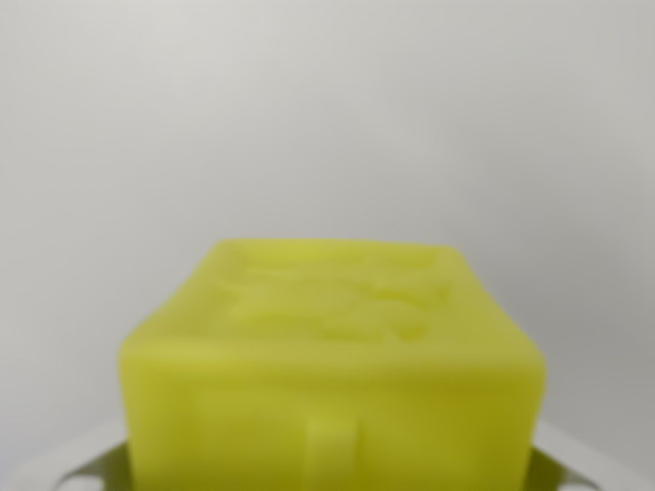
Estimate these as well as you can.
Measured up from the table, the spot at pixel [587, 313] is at 0cm.
